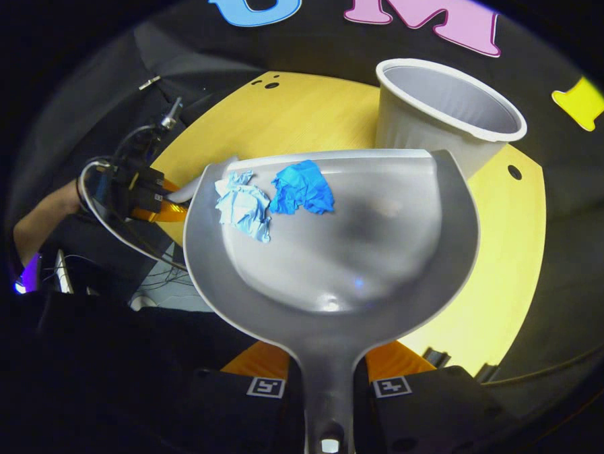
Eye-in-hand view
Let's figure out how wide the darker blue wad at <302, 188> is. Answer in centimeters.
about 4.4 cm
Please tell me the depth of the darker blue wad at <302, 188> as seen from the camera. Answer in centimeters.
about 16.6 cm
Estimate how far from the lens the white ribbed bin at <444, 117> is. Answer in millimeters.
about 129 mm
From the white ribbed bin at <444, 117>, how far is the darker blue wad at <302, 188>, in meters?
about 0.134 m
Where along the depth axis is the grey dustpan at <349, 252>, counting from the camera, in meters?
about 0.155 m
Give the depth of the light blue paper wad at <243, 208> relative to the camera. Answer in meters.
about 0.164 m
